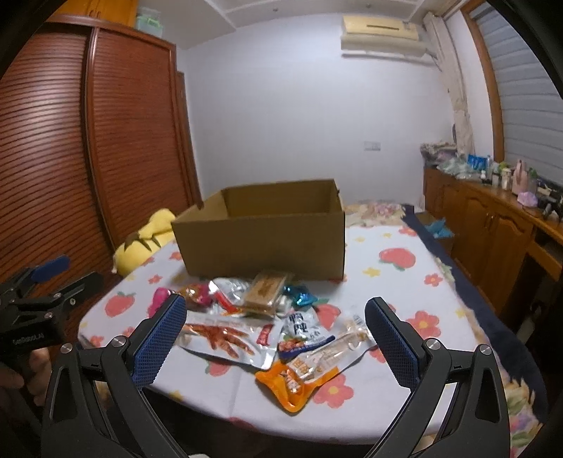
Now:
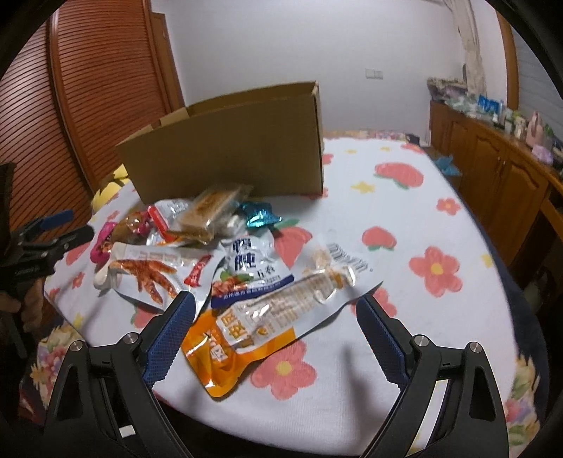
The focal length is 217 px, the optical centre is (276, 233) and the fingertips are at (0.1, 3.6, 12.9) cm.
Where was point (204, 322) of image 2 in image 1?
[277, 368]
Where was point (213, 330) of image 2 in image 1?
[288, 371]
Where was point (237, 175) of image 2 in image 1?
[280, 264]
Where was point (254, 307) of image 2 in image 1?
[314, 355]
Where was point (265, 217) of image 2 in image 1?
[309, 298]
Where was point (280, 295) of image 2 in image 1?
[328, 347]
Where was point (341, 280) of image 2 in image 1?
[363, 336]
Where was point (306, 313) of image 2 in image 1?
[344, 356]
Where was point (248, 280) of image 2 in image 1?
[305, 340]
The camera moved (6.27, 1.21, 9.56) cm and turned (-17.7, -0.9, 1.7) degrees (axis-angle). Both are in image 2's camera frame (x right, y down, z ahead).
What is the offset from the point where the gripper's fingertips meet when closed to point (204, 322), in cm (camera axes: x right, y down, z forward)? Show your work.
In image 1: (277, 368)
Lens distortion: too large to triangulate
Estimated depth: about 15.0 cm
Right of the camera: about -5.5 cm
Down from the camera: about 6.8 cm
From the fingertips = (right, down, depth) - fingertips = (-5.5, 6.8, 15.0) - (0.1, 3.6, 12.9) = (-5.6, 3.2, 2.1) cm
Would closing now pinch that exact spot? no
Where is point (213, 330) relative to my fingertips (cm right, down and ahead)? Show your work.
In image 1: (288, 371)
Lens distortion: too large to triangulate
Estimated depth: about 13.4 cm
Right of the camera: about -4.3 cm
Down from the camera: about 6.7 cm
From the fingertips = (right, down, depth) - fingertips = (-4.3, 6.7, 13.4) - (0.1, 3.6, 12.9) = (-4.4, 3.1, 0.5) cm
Would closing now pinch that exact spot? no
